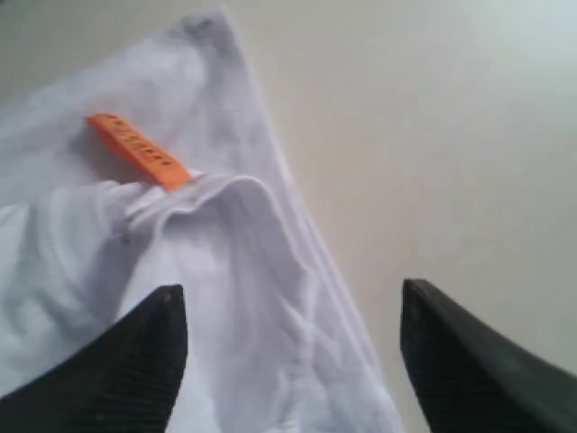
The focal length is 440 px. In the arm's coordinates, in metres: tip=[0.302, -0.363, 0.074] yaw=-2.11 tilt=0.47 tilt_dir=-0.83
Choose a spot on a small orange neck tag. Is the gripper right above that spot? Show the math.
Small orange neck tag: pixel (140, 153)
Spot straight below the gripper: (266, 285)
Gap right in the image ≈ -0.054 m
Gap up in the image ≈ 0.057 m
Image right, in the arm's axes = (cos(yaw), sin(yaw)) = (cos(-2.11), sin(-2.11)) = (-0.513, -0.858)
Image up, in the arm's axes = (-sin(yaw), cos(yaw)) = (0.858, -0.513)
Move = gap right × image right + gap up × image up = -0.054 × (-0.513, -0.858) + 0.057 × (0.858, -0.513) = (0.077, 0.017) m
New position = tip + move = (0.302, -0.363) + (0.077, 0.017) = (0.379, -0.346) m
Distance to move = √(0.077² + 0.017²) = 0.079 m
Lined up (within 0.02 m)? 0.079 ≥ 0.02, so no
